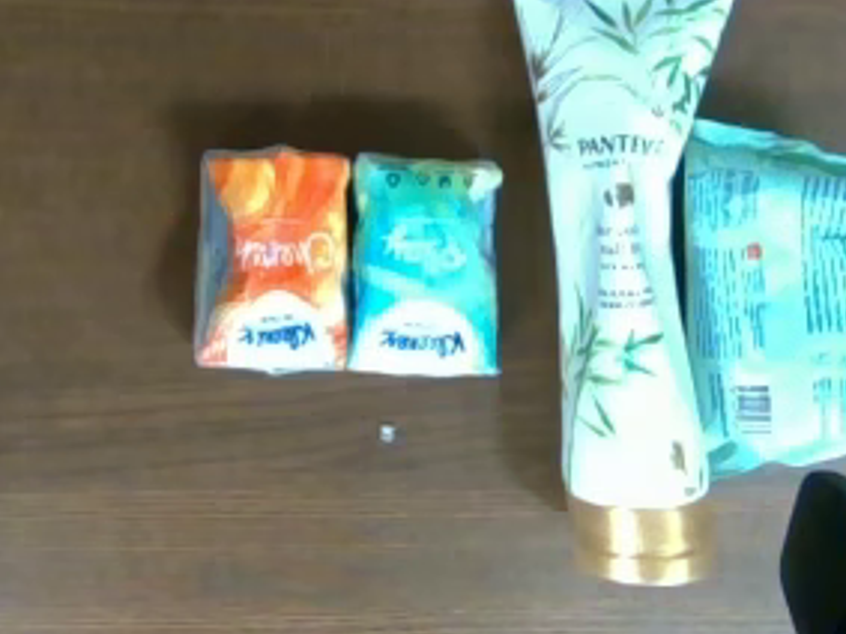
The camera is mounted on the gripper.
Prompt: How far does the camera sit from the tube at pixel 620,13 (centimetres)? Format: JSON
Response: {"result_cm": 32.2}

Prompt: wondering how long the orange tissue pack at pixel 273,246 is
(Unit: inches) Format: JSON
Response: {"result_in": 3.0}

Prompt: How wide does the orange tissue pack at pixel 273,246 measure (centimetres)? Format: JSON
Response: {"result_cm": 5.0}

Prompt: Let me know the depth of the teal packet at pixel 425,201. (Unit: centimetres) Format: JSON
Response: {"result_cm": 32.5}

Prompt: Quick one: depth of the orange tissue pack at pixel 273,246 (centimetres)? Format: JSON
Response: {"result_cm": 32.7}

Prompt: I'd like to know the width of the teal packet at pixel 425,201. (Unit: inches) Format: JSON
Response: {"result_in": 1.9}

